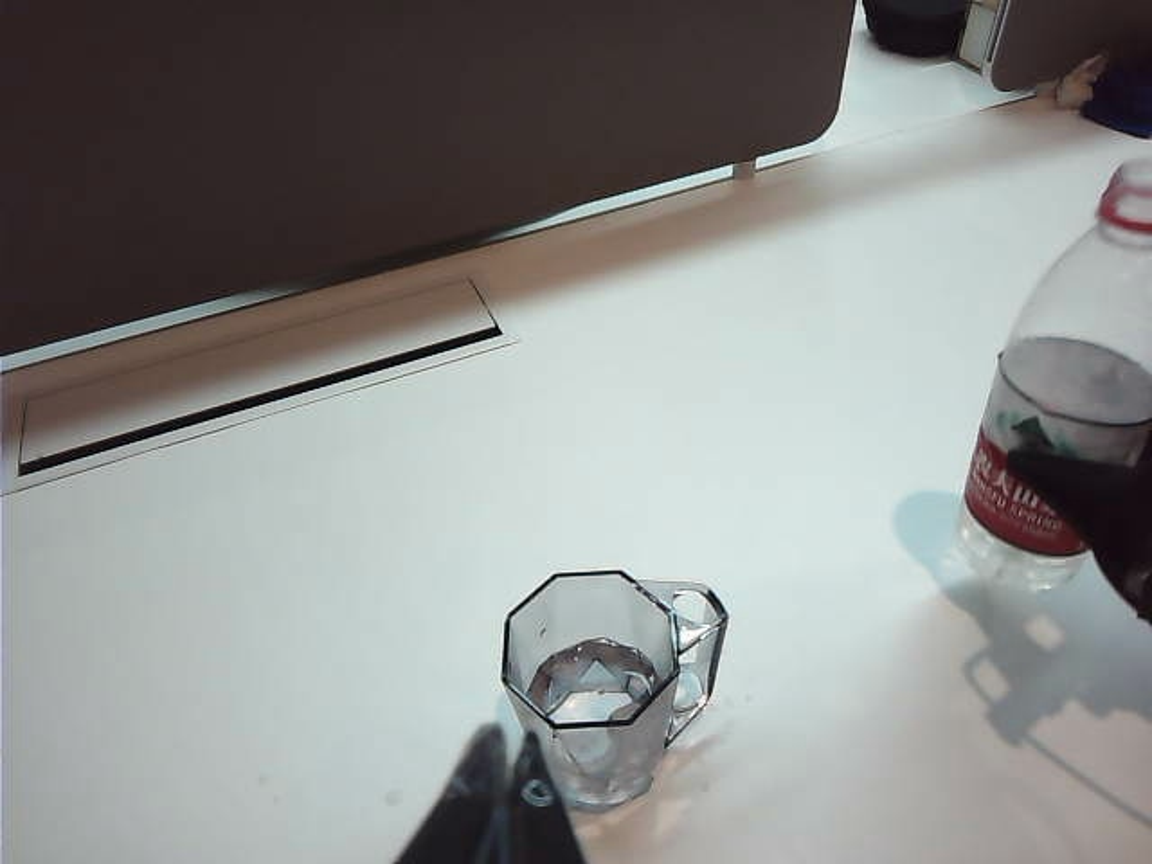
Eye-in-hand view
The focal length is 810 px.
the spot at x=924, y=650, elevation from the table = 0 centimetres
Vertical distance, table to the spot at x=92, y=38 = 25 centimetres
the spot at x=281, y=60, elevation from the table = 21 centimetres
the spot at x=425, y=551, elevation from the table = 0 centimetres
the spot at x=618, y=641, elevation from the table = 5 centimetres
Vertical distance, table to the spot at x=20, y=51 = 25 centimetres
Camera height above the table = 42 centimetres
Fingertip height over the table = 33 centimetres
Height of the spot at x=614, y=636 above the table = 6 centimetres
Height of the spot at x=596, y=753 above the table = 7 centimetres
